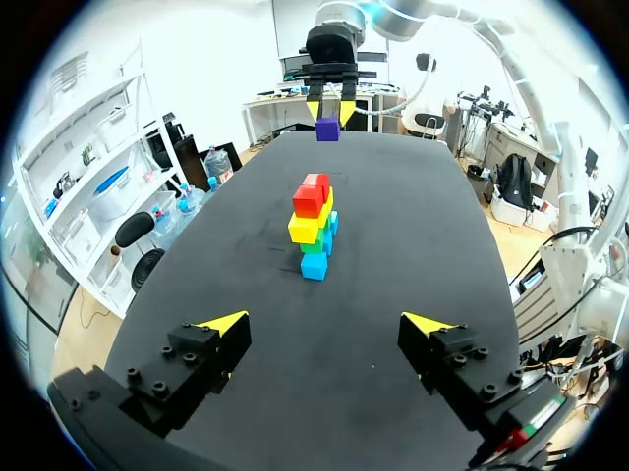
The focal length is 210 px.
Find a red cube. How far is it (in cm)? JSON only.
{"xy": [309, 201], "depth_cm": 24.1}
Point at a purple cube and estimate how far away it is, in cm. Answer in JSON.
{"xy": [328, 127], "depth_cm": 25.3}
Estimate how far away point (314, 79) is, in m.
0.262
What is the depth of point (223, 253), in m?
0.350
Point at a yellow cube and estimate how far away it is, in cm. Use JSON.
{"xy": [302, 228], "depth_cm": 25.1}
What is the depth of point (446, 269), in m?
0.288
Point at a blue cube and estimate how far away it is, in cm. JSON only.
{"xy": [313, 262], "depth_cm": 28.4}
